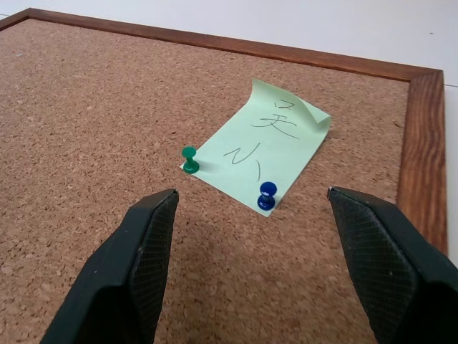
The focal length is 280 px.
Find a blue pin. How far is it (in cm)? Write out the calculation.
Position in the image: (266, 201)
Opposite edges: (264, 210), (270, 182)
Size in the image = √((270 - 264)² + (210 - 182)²) = 29 px
Physical size ≈ 1.2 cm
Distance = focal length × physical size / size in the image = 280 × 1.2 / 29 = 11.6 cm
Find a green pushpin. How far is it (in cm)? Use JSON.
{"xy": [191, 166], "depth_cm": 13.4}
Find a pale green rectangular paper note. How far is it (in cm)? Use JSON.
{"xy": [268, 142], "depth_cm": 14.3}
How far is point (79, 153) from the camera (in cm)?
14.8
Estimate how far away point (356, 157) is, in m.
0.13
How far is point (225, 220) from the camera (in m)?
0.12
